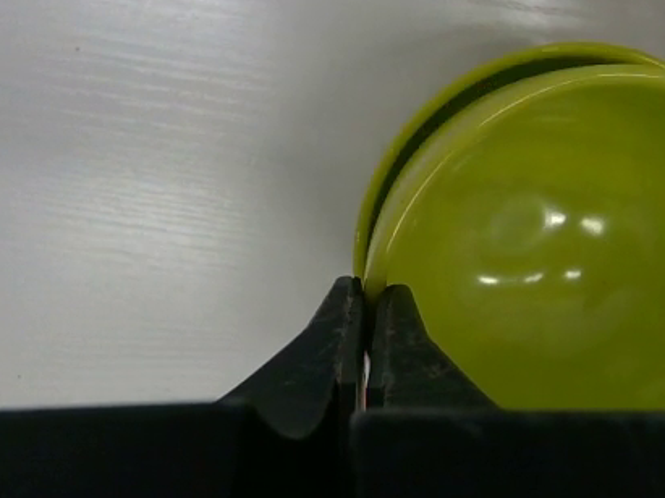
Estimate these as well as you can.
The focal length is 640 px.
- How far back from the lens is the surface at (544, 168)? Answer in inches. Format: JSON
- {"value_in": 6.8}
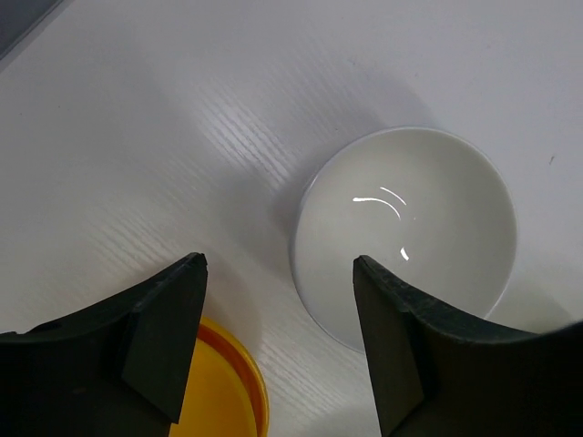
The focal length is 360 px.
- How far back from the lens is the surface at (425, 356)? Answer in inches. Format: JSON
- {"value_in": 3.0}
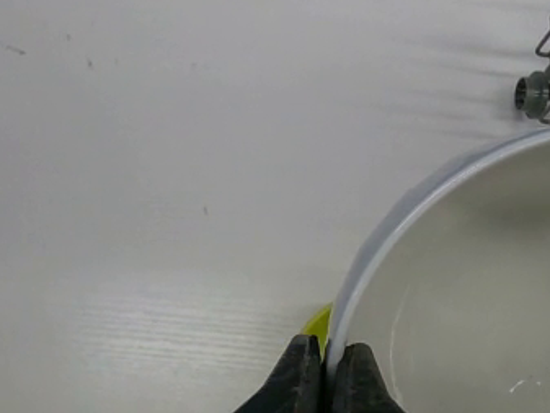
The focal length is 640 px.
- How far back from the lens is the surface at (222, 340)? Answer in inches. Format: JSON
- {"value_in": 18.1}
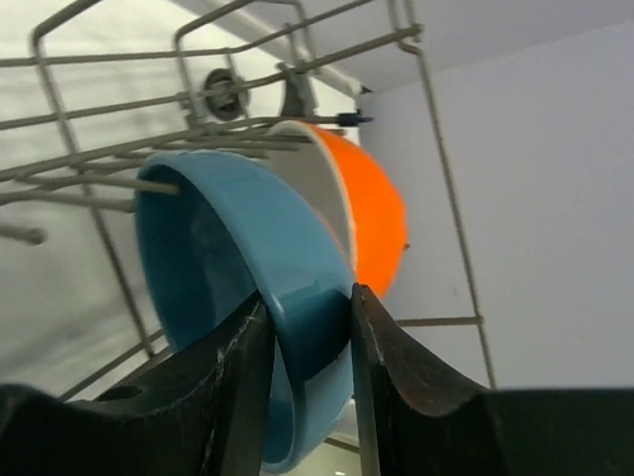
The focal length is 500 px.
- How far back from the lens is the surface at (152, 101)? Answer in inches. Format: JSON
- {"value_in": 12.0}
